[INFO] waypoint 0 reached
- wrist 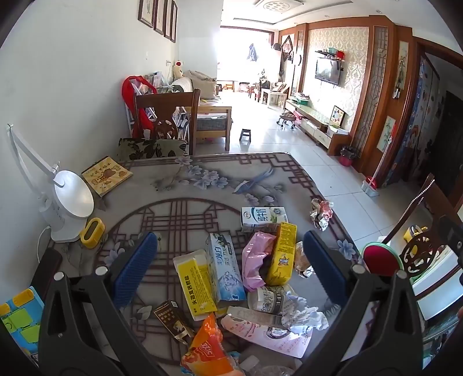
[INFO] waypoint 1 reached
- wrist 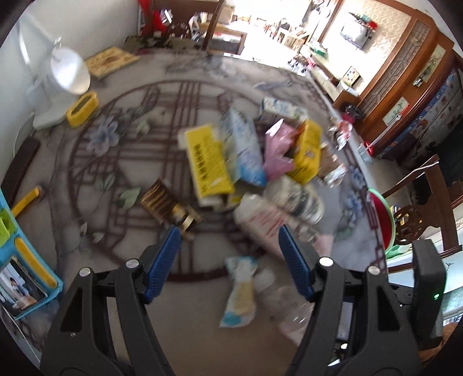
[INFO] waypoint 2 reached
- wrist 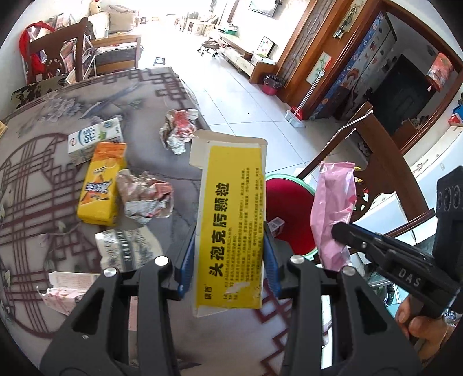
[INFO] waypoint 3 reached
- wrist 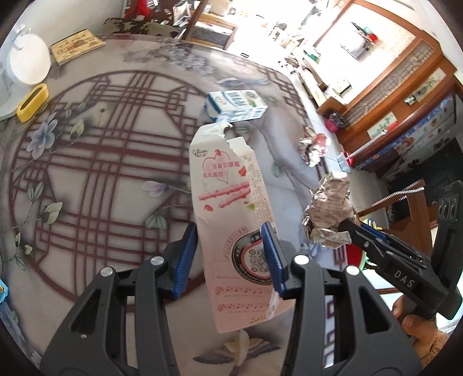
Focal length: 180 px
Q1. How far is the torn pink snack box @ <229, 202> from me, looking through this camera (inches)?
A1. 4.5

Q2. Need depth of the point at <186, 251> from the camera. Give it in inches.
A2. 3.5

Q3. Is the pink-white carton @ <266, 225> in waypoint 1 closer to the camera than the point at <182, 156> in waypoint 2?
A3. Yes.

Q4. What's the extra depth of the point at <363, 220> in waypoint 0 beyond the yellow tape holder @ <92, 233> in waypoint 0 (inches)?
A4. 42.2

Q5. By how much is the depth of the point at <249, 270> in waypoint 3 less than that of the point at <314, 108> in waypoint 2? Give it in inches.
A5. 75.5

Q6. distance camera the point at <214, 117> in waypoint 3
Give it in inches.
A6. 11.7

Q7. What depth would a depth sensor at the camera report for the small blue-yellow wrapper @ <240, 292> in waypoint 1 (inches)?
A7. 7.5

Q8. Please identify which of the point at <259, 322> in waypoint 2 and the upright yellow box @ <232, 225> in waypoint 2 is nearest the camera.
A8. upright yellow box @ <232, 225> in waypoint 2

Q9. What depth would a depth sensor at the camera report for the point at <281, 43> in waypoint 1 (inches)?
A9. 130.2

